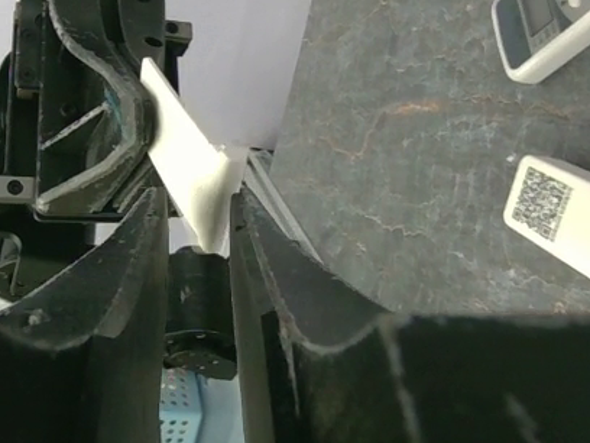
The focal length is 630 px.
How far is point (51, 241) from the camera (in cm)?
35.3
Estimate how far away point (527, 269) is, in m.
0.303
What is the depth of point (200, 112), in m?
0.768
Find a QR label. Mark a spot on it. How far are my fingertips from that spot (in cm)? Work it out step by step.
Where the fingertips would meet: at (198, 200), depth ~ 15.0 cm
QR label: at (543, 200), depth ~ 27.1 cm
Forward = object depth - fingertip depth = 27.1 - 15.0 = 12.1 cm
Right of the fingertips ~ 14.9 cm
Down from the fingertips ~ 1.4 cm
Distance = sqrt(forward**2 + right**2 + down**2) = sqrt(12.1**2 + 14.9**2 + 1.4**2) = 19.2 cm
